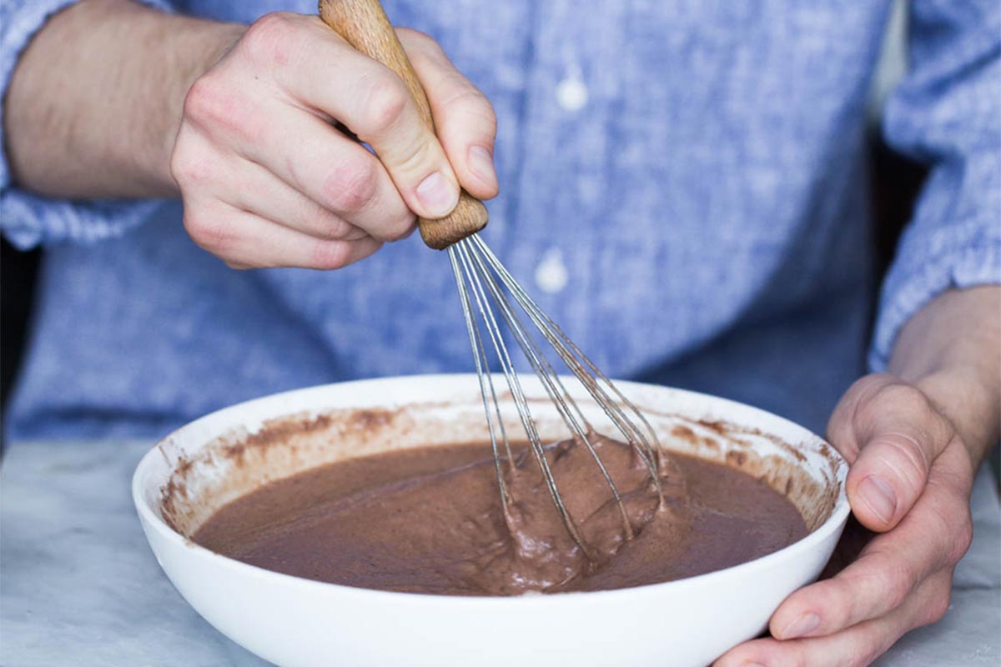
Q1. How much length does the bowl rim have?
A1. Approximately 215 millimeters

